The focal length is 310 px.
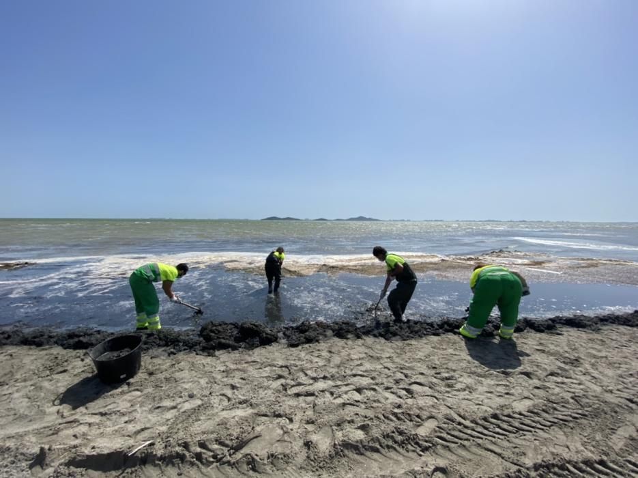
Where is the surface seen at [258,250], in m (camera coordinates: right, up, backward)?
(-4.39, -0.81, -22.31)

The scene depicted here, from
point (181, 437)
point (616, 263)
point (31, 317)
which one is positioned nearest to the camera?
point (181, 437)

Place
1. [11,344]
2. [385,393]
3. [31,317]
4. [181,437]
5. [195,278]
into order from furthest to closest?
[195,278], [31,317], [11,344], [385,393], [181,437]

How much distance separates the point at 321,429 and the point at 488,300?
3.87m

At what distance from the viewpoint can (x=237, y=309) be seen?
324 inches

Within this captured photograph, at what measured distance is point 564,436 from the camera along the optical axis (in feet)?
10.6

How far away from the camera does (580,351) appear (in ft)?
17.6

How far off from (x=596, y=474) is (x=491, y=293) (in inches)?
117

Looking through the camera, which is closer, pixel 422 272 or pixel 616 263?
pixel 422 272

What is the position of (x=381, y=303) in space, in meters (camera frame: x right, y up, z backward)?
(1.77, -1.82, -8.71)

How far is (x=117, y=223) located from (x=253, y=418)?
88968mm

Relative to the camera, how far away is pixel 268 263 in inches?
382

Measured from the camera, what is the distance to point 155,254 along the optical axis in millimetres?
18875

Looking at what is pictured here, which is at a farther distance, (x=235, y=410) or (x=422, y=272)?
(x=422, y=272)

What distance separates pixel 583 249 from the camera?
25.4 meters

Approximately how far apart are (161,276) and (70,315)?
11.9 ft

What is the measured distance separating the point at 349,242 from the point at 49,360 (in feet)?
90.0

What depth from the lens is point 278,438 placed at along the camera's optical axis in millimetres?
3125

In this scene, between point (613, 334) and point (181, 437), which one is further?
point (613, 334)

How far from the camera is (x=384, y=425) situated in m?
3.29

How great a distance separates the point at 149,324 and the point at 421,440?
5454 mm

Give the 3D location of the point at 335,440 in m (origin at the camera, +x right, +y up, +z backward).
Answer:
(0.16, -2.02, -3.11)

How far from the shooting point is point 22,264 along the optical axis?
14.4m
